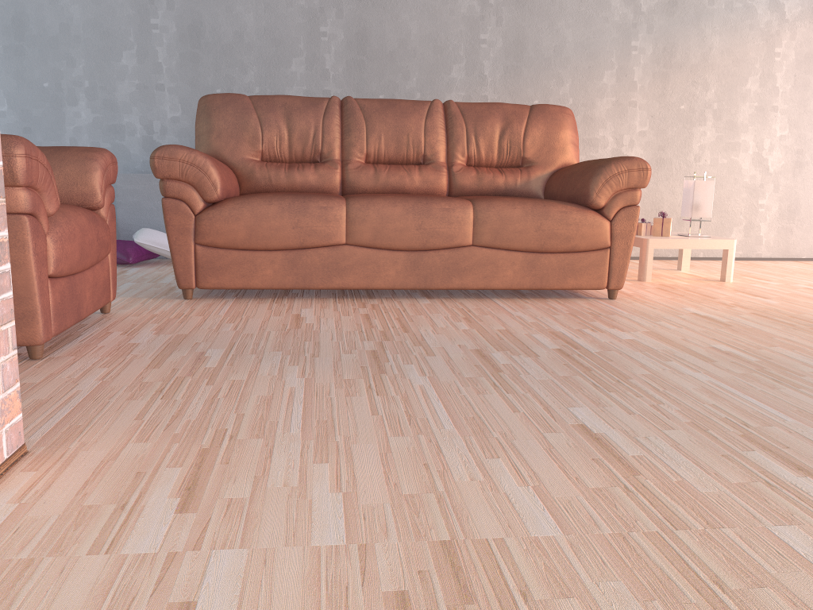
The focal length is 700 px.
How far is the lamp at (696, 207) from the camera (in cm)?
410.9
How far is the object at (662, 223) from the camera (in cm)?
407.0
